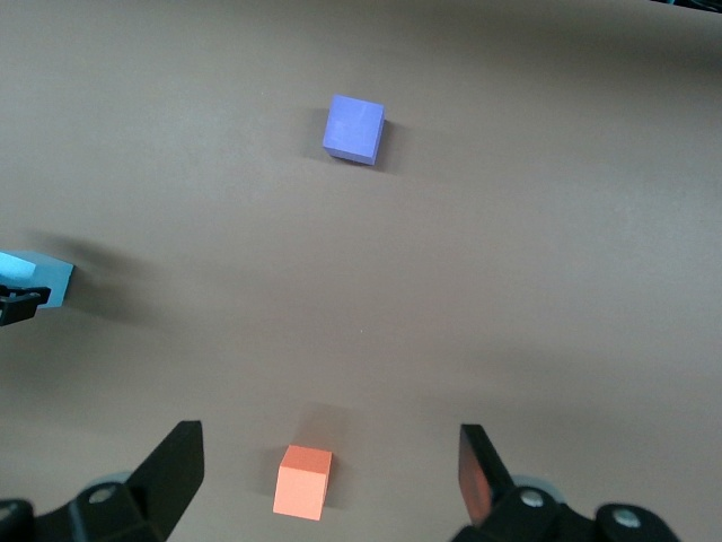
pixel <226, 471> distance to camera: 0.609 m
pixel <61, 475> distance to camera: 0.620 m
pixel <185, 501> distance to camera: 0.133 m
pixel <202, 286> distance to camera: 0.584 m
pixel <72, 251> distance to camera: 0.587 m
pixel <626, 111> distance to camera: 0.538 m
